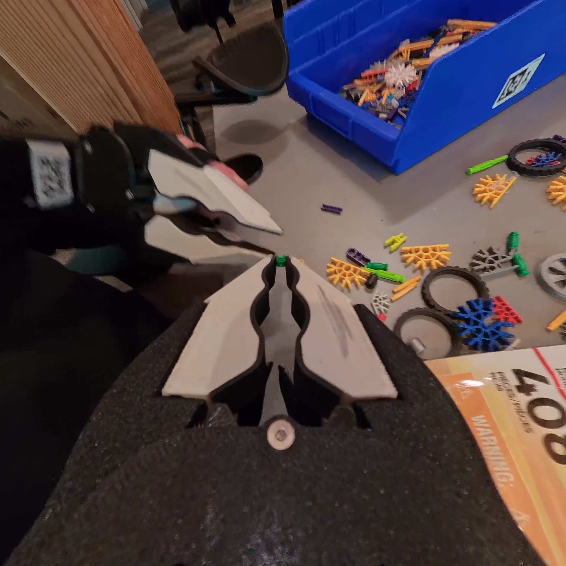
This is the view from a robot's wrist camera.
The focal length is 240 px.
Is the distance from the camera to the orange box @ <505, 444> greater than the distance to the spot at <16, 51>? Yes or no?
no
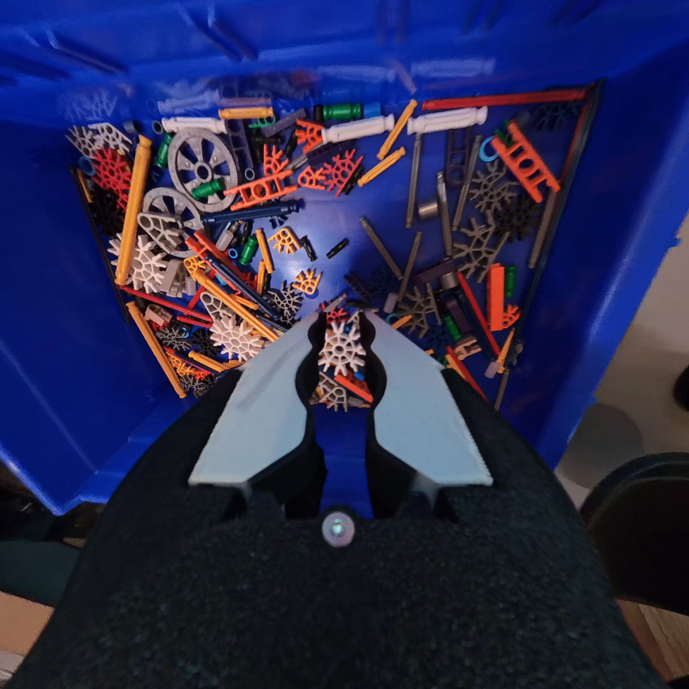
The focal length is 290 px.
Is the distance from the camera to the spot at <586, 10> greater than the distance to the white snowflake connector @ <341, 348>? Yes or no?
no
